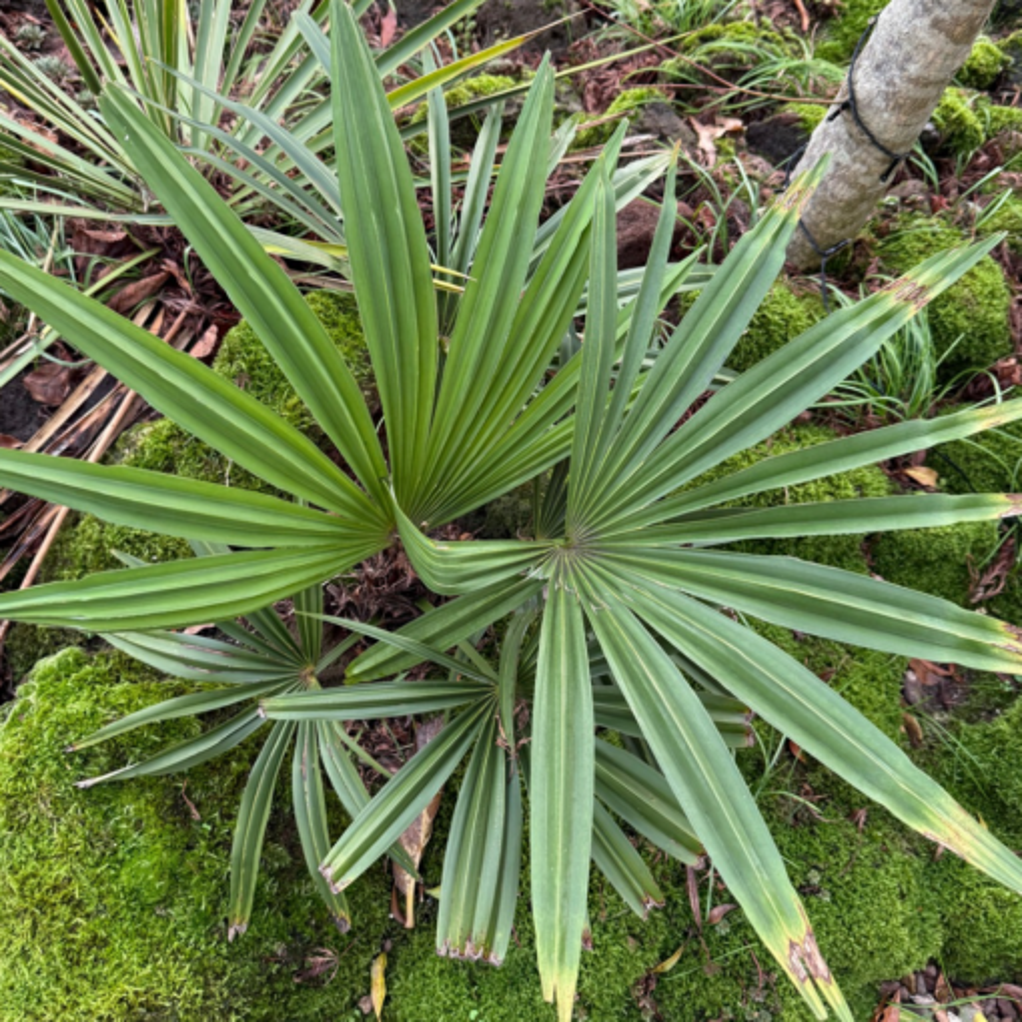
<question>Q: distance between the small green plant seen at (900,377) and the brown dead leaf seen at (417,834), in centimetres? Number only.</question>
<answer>62.4</answer>
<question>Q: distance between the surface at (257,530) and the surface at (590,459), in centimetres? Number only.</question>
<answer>19.5</answer>
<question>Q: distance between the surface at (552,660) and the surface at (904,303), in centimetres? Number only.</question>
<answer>28.2</answer>
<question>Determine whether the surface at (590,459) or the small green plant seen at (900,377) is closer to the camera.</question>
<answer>surface at (590,459)</answer>
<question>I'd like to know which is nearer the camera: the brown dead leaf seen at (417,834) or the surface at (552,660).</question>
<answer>surface at (552,660)</answer>
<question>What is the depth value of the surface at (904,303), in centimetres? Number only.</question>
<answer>50.0</answer>
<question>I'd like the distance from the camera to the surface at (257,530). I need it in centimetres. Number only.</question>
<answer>50.0</answer>
